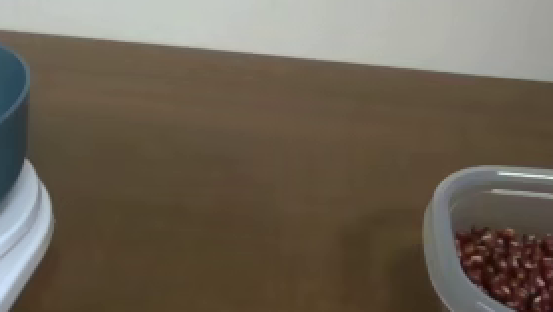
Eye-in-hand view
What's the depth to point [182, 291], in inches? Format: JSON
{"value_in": 13.8}

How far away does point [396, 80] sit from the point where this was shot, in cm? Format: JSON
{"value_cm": 59.4}

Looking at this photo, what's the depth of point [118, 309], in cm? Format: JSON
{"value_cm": 33.6}

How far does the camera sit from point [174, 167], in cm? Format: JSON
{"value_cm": 45.3}

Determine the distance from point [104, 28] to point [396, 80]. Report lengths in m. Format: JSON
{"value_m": 0.293}

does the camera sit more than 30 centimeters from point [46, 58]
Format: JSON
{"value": true}

